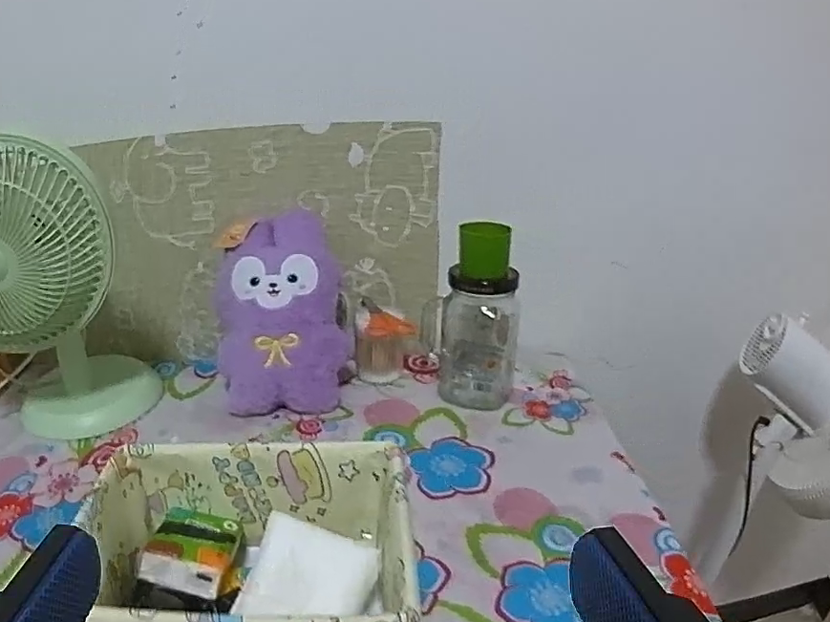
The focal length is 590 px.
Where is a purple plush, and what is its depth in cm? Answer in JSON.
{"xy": [282, 319], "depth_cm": 59.1}
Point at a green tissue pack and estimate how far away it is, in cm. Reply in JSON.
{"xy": [191, 553], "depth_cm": 34.1}
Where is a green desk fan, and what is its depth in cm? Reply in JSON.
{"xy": [14, 286], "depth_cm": 46.2}
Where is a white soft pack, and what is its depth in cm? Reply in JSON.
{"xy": [310, 577], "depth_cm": 32.1}
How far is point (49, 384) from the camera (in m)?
0.648
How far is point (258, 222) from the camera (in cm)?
64.8
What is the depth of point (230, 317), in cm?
61.1
